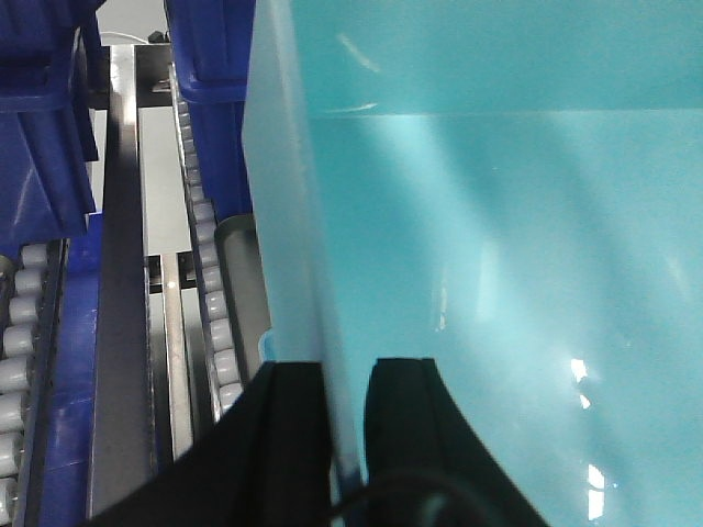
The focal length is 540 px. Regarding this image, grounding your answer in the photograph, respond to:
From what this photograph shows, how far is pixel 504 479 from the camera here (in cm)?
7.6

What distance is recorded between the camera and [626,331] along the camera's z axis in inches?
8.98

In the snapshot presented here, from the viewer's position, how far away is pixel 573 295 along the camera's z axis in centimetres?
22.8

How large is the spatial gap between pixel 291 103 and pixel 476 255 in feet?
0.420

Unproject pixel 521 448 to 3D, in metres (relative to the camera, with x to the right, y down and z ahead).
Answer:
(0.070, 0.080, 0.210)

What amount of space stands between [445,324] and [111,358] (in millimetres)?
329

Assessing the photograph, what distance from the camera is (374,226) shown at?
0.760ft

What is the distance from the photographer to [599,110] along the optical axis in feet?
0.858

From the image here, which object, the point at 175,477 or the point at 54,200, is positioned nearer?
the point at 175,477

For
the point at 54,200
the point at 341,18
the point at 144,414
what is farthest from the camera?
the point at 54,200

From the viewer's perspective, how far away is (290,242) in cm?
14.8

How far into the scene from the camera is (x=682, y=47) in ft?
0.793

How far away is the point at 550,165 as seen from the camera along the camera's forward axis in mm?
245

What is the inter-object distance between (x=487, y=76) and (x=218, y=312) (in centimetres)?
36.4

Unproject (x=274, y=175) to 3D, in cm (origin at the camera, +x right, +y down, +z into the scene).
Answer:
(-1.9, -1.9, 16.2)

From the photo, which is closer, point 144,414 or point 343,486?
point 343,486

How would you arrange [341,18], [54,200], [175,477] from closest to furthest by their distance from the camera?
[175,477]
[341,18]
[54,200]

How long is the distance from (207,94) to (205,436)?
18.45 inches

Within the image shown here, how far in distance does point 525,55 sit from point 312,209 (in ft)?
0.541

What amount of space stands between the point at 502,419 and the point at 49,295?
0.478 meters

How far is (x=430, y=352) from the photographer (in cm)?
21.8

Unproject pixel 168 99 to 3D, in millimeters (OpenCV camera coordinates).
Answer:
(-249, -207, 802)

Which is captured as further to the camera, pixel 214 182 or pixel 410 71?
pixel 214 182
